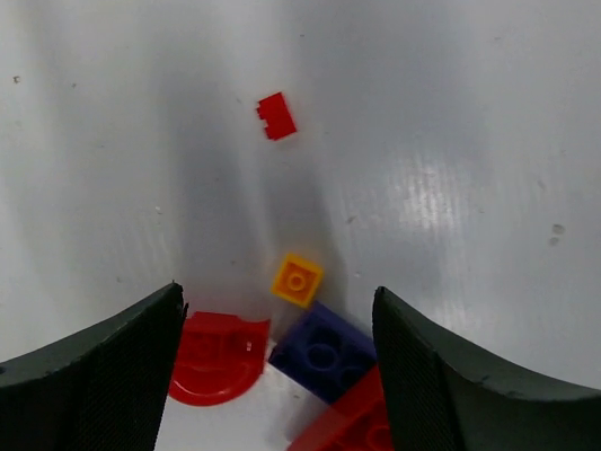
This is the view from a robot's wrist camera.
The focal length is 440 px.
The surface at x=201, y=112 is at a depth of 17.3 cm.
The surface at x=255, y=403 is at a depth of 18.8 cm.
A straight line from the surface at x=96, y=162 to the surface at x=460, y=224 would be 14.8 cm long.
